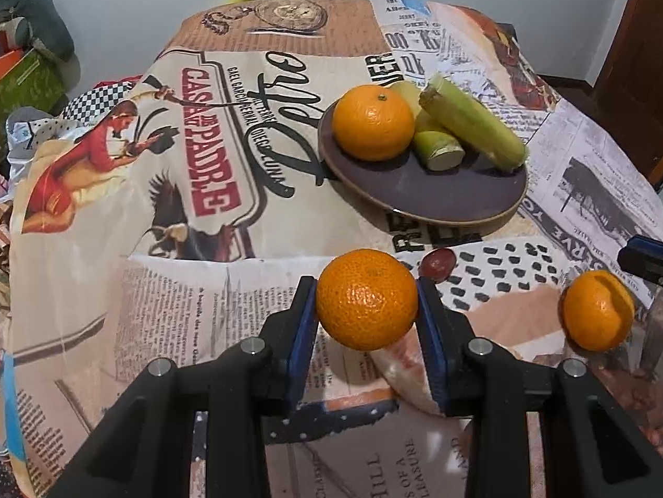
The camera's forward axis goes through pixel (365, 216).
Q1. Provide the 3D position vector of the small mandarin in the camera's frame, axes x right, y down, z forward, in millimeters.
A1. -1, 32, 97

